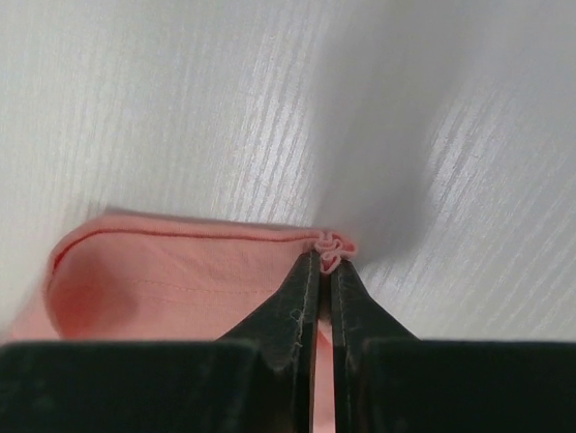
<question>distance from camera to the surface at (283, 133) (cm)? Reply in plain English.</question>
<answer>Around 13.3 centimetres.</answer>
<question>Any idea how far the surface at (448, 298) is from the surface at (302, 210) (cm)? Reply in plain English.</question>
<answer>roughly 5.9 centimetres</answer>
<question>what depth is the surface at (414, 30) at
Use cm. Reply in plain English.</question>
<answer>About 11.4 centimetres from the camera.</answer>
